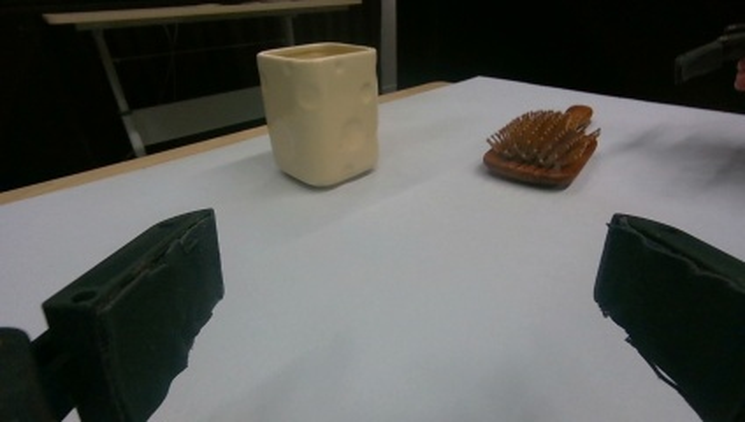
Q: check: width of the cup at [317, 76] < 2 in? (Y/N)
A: N.
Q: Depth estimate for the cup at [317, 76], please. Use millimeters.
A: Roughly 290 mm.
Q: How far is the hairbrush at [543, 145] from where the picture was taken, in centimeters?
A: Roughly 34.5 cm.
